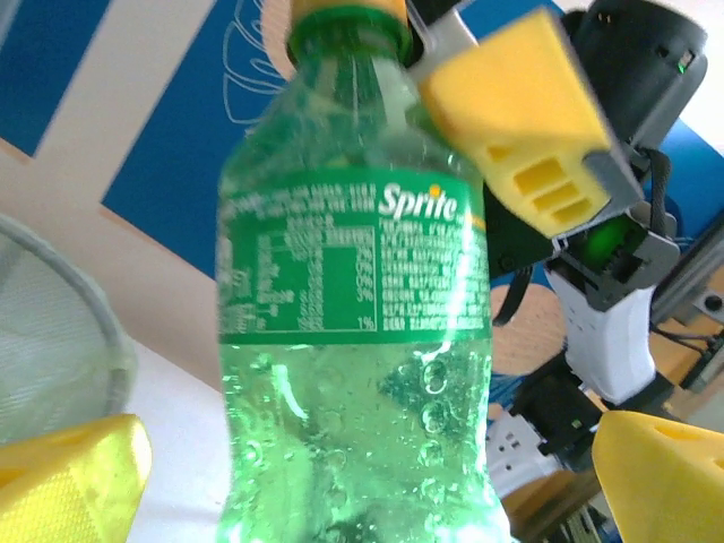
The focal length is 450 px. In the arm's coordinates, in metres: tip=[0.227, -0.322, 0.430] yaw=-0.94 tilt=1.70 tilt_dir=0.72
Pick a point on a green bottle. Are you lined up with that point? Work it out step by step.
Green bottle: pixel (355, 334)
Spot straight below the gripper: (370, 436)
Offset right in the picture ≈ -0.017 m
Offset up in the picture ≈ -0.006 m (measured in the arm's xy plane; from this camera angle, the point appears above the landing spot)
Picture right, in the arm's axes = (cos(yaw), sin(yaw)) = (cos(-0.94), sin(-0.94)) = (0.590, -0.808)
Picture up, in the arm's axes = (-sin(yaw), cos(yaw)) = (0.808, 0.590)
Move = offset right × picture right + offset up × picture up = -0.017 × (0.590, -0.808) + (-0.006) × (0.808, 0.590) = (-0.015, 0.010) m
Goal = tip + move = (0.227, -0.322) + (-0.015, 0.010) = (0.212, -0.312) m
Distance to move = √((-0.015)² + 0.010²) = 0.018 m
Lined up (within 0.02 m)? 0.018 < 0.02, so yes
